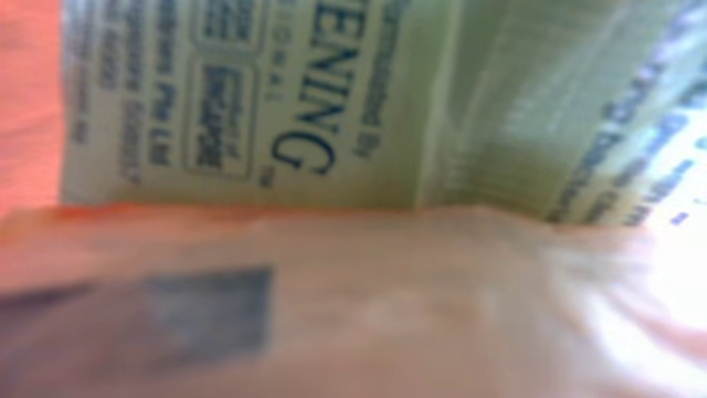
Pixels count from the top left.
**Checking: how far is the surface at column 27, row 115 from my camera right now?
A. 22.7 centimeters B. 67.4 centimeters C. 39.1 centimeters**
C. 39.1 centimeters

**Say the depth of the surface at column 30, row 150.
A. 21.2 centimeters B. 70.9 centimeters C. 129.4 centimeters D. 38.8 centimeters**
D. 38.8 centimeters

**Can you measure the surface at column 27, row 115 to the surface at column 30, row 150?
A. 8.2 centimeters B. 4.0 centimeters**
B. 4.0 centimeters

